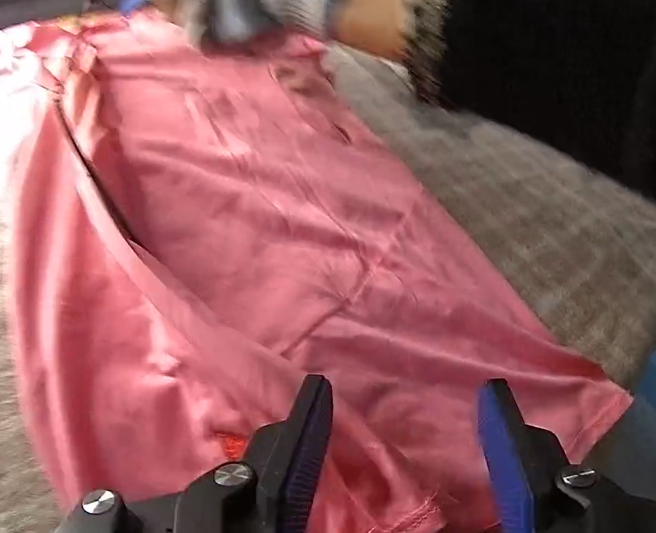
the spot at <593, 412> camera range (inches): 9.2
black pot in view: no
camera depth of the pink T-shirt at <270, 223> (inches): 10.7
